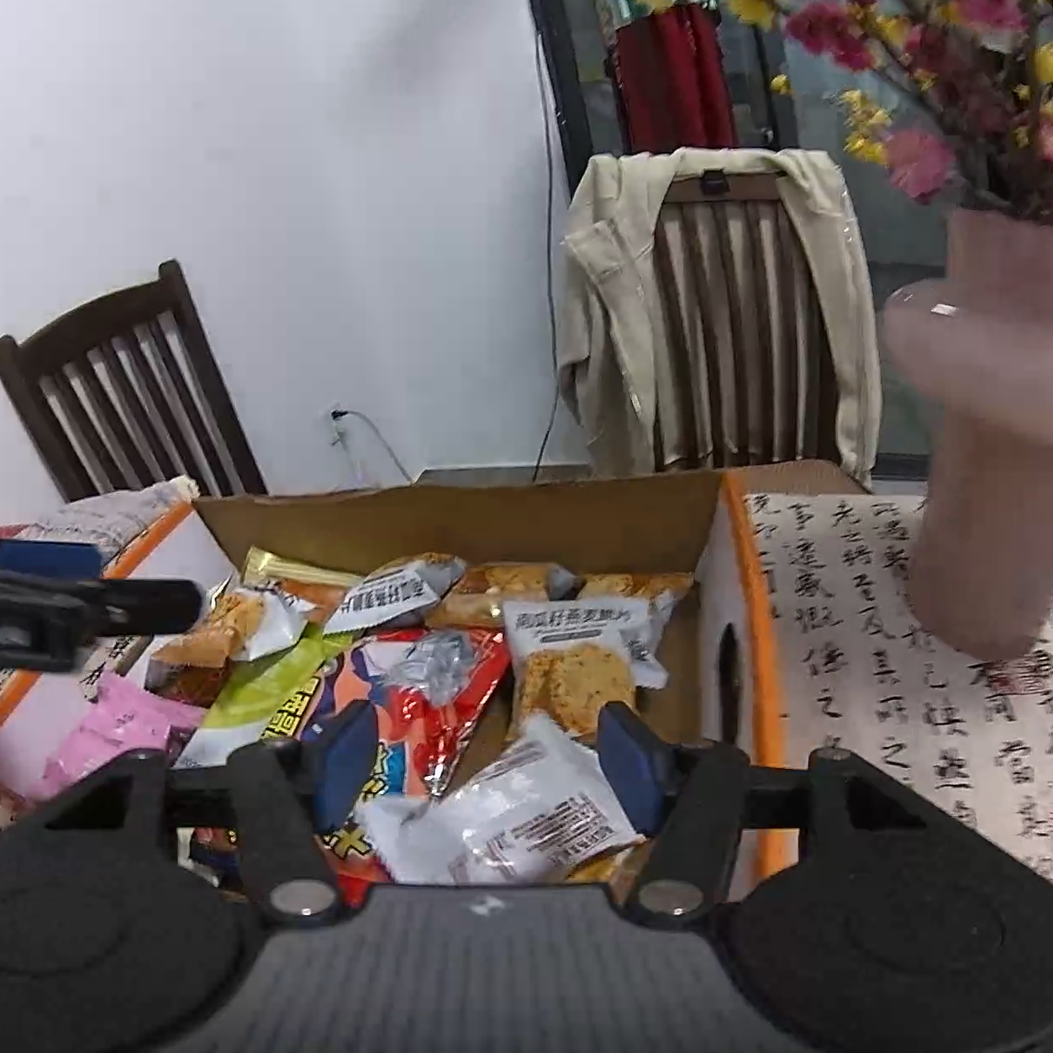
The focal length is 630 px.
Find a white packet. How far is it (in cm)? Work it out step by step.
Pixel: (615, 622)
Edges: (509, 642), (650, 642)
Apparent size = 650 - 509 = 141 px
Real size ≈ 5.8 cm
Depth = focal length * real size / apparent size = 630 * 5.8 / 141 = 25.9 cm
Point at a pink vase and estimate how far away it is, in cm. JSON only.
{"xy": [1002, 554], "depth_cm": 20.1}
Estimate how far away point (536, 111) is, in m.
1.220
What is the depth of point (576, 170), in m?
1.291
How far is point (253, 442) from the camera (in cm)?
116.3
